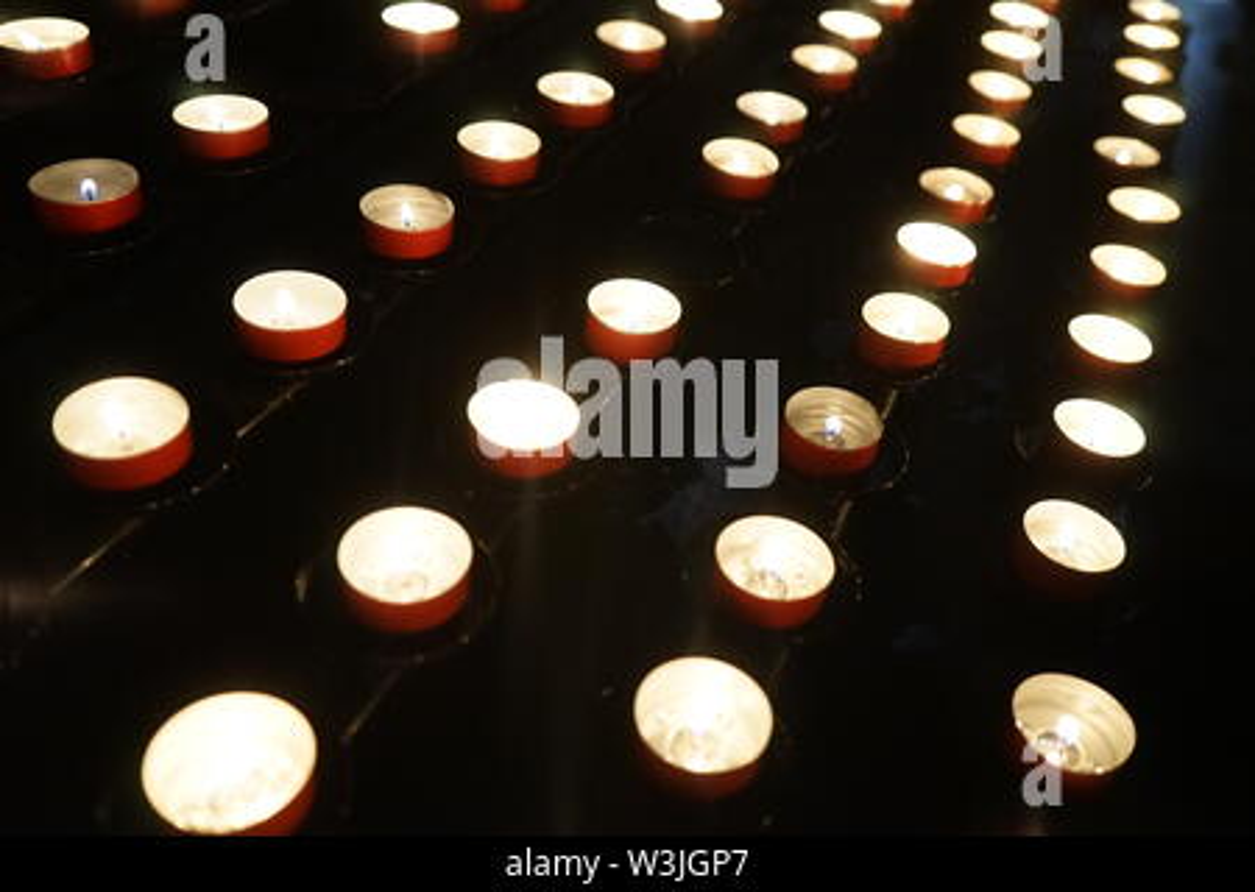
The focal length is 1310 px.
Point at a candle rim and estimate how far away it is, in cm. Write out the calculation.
Pixel: (196, 714)
Edges: (140, 779), (313, 731)
Span in the image = √((313 − 140)² + (779 − 731)²) = 180 px
Actual span ≈ 3.8 cm
Distance = focal length × actual span / span in the image = 1310 × 3.8 / 180 = 27.7 cm
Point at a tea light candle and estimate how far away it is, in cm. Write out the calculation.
Pixel: (232, 767)
Edges: (140, 779), (316, 756)
Span in the image = √((316 − 140)² + (779 − 756)²) = 177 px
Actual span ≈ 3.9 cm
Distance = focal length × actual span / span in the image = 1310 × 3.9 / 177 = 28.9 cm
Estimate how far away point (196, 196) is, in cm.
37.5
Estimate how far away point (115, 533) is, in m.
0.30
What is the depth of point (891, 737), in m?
0.32
